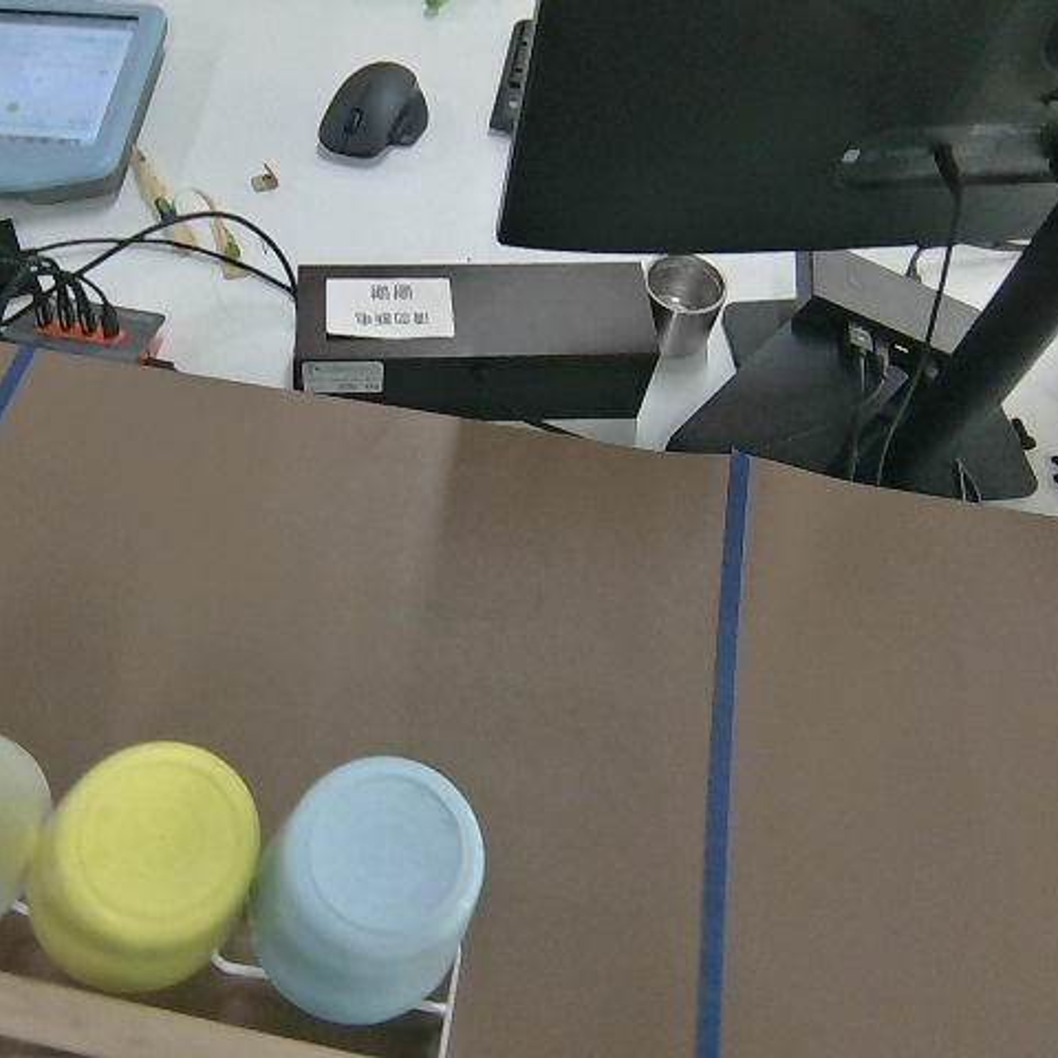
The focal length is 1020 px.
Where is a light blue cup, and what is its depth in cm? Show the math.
Location: (369, 876)
Edges: (272, 842), (462, 936)
Size in the image = sqrt((462 - 272)**2 + (936 - 842)**2) = 212 px
Actual size ~ 5.9 cm
Depth = focal length * actual size / size in the image = 1020 * 5.9 / 212 = 28.4 cm
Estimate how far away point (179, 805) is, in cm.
29.1
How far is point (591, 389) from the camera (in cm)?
66.2
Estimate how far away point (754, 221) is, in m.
0.569
